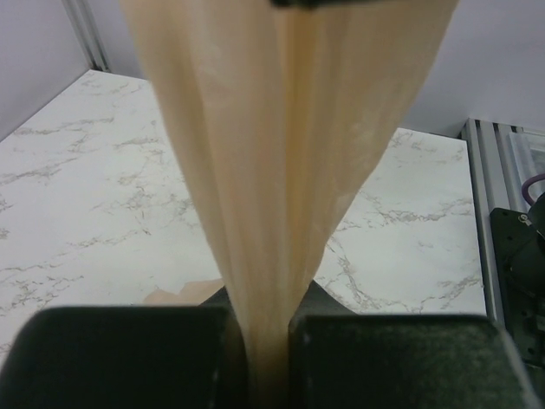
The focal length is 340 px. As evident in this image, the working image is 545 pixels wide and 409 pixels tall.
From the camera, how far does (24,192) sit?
0.459 meters

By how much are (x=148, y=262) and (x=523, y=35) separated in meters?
0.592

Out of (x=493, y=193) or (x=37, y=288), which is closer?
(x=37, y=288)

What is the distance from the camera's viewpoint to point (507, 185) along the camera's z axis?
19.21 inches

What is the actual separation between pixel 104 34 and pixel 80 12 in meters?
0.049

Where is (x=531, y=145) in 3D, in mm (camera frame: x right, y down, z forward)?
(423, -97, 542)

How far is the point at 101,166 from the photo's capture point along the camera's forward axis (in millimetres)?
494

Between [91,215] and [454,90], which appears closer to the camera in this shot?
[91,215]

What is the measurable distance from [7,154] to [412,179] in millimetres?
602

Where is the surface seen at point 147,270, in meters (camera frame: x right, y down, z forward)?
(-0.143, 0.076, 0.389)

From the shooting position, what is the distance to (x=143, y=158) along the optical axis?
50.8cm

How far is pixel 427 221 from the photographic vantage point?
0.443 metres

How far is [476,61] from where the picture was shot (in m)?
0.513

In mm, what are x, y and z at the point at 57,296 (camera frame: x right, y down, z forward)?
(-234, 100, 368)

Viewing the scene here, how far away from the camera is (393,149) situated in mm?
532

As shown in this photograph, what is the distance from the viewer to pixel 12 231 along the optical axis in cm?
42.0

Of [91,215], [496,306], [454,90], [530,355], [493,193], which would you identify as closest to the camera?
[530,355]

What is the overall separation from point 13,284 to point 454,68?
669mm

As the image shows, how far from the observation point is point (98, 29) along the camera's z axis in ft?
2.135

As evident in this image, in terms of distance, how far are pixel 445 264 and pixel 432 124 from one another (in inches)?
12.28

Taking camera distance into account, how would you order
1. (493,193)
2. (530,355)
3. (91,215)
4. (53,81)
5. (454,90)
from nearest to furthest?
1. (530,355)
2. (91,215)
3. (493,193)
4. (454,90)
5. (53,81)

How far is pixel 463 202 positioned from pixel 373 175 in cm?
12.7
